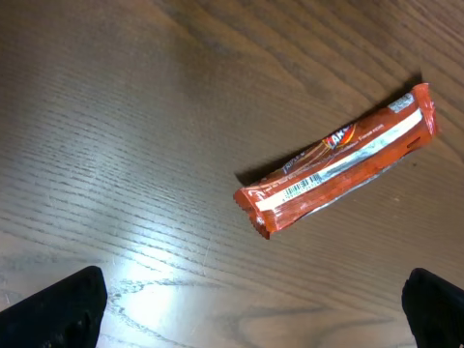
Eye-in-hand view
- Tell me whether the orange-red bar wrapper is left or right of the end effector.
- Right
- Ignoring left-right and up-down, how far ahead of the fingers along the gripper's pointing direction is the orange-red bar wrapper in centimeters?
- 15 centimeters
